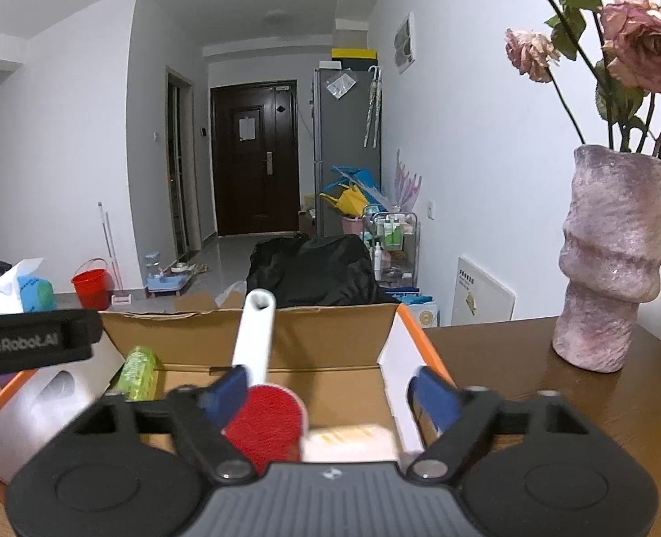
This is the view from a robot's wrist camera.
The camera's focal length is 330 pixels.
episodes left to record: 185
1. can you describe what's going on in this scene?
a black gripper is in front of an open cardboard box holding a white-handled brush with a red head, a green item and a pale item. a vase of pink flowers stands on the brown table to the right. behind that there's a room with a red bucket, a black bag-like heap, a grey fridge and a dark door.
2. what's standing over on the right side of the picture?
it's a textured pinkish-grey vase with flowers in it.
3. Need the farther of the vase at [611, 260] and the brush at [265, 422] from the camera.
That would be the vase.
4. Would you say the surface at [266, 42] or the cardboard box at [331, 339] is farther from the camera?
The surface at [266, 42] is more distant.
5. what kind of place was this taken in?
it looks like the inside of a home, with white walls and a hallway leading to a door.
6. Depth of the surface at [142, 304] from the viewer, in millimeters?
The camera is 2279 millimeters from the surface at [142, 304].
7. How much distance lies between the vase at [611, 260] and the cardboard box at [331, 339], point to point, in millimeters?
About 292 millimeters.
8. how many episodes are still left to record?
185 episodes
